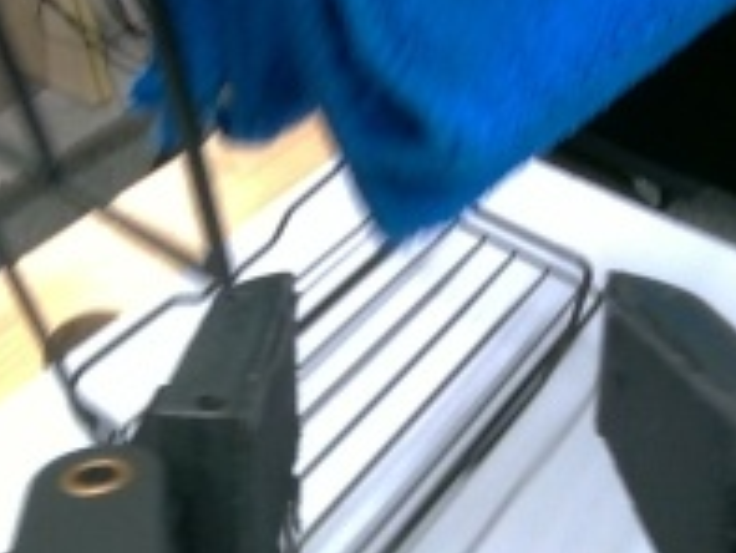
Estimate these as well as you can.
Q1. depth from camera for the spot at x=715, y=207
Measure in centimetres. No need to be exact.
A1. 138 centimetres.

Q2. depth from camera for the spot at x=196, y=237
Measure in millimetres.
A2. 464 millimetres.

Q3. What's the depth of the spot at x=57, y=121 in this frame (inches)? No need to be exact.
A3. 63 inches.

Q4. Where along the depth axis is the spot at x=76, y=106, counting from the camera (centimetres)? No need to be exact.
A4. 163 centimetres.

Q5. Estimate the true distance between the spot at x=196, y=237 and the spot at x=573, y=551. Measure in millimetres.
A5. 266 millimetres.

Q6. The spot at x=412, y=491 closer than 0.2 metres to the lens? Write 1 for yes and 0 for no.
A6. 0

